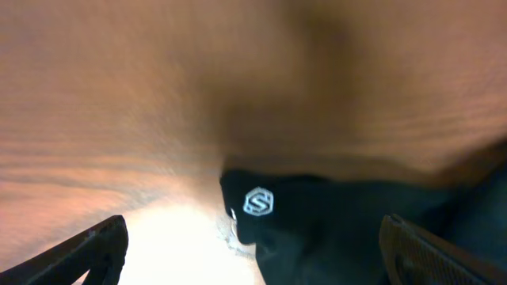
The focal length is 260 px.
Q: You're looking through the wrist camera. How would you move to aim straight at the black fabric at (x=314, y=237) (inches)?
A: Shift it 1.7 inches to the right and 2.4 inches down.
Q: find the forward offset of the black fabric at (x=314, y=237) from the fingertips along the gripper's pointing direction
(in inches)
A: Around 2.3 inches forward.
